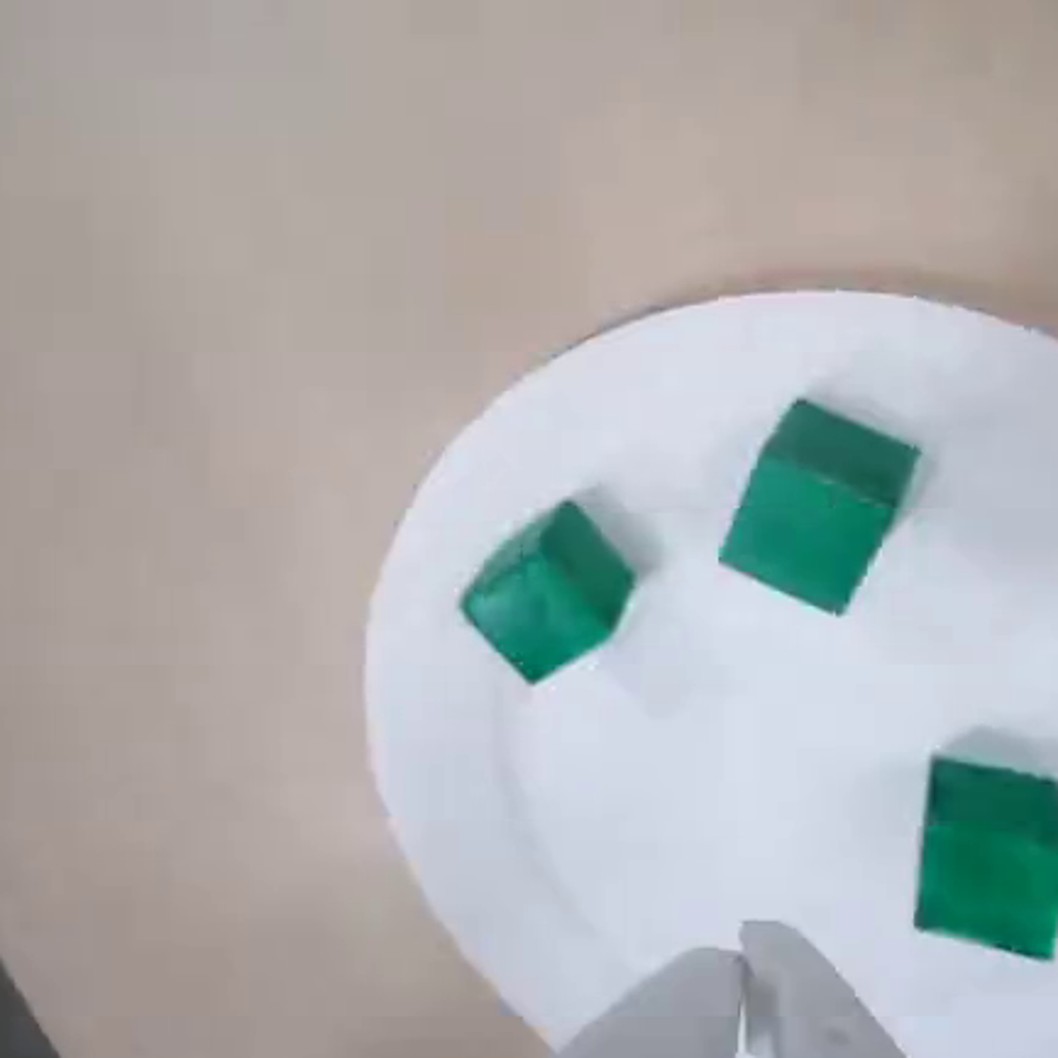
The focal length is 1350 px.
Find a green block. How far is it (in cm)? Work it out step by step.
Pixel: (831, 477)
Edge pixels: (783, 589), (854, 423)
Span in the image = √((854 − 783)² + (589 − 423)²) = 181 px
Actual span ≈ 2.3 cm
Depth = focal length × actual span ÷ span in the image = 1350 × 2.3 ÷ 181 = 17.2 cm
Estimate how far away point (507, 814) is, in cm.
22.2
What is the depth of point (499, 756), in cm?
21.5
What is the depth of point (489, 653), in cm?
20.6
